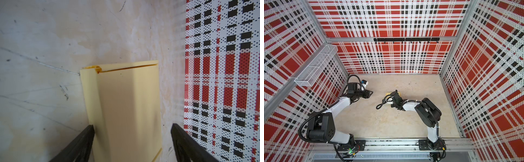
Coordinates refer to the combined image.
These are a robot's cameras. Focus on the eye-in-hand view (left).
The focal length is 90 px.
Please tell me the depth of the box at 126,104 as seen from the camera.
10.0 centimetres
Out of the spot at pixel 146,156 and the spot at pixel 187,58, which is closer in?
the spot at pixel 146,156
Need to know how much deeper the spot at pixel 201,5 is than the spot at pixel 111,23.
25.0 centimetres
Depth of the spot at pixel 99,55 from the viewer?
11.9 centimetres
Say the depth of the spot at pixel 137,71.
11.0 centimetres
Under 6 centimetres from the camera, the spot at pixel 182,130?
no
